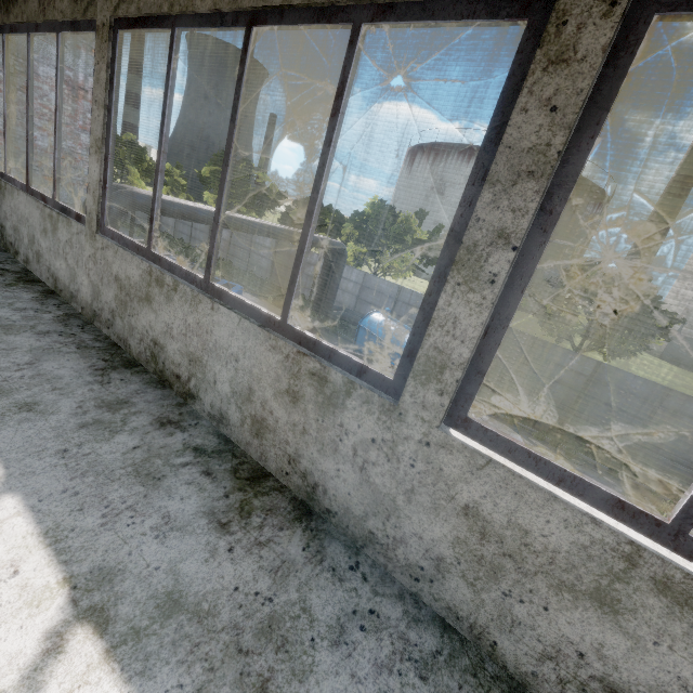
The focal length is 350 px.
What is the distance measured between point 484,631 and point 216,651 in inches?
42.3

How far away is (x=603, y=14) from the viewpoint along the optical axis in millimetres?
1041

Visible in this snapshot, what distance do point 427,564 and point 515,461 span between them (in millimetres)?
656

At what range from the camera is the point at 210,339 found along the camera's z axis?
2252mm

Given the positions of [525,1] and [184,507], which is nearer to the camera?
[525,1]

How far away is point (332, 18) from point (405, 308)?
2160cm

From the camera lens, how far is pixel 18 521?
1.41 metres

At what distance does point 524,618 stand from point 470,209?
161 centimetres

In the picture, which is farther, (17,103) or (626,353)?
(626,353)

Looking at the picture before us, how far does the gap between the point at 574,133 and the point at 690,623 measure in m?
1.60

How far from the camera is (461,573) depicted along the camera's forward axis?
149cm

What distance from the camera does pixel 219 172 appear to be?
31562mm

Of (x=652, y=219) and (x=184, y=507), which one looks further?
(x=652, y=219)

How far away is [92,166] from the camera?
2850 mm

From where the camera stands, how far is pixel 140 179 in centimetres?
3644

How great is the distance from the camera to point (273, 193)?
34.1 metres

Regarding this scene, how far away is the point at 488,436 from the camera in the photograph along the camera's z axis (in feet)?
4.56

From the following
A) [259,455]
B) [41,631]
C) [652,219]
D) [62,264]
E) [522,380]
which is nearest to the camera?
[41,631]

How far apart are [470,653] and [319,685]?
26.3 inches

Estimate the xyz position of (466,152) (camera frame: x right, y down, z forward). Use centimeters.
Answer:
(2676, -4347, 7750)

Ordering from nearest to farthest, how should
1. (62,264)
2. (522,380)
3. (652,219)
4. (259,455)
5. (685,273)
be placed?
1. (259,455)
2. (62,264)
3. (522,380)
4. (652,219)
5. (685,273)

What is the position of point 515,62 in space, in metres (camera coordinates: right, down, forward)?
(0.59, -0.98, 1.20)

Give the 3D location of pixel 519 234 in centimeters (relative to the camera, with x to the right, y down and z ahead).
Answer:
(61, -40, 123)
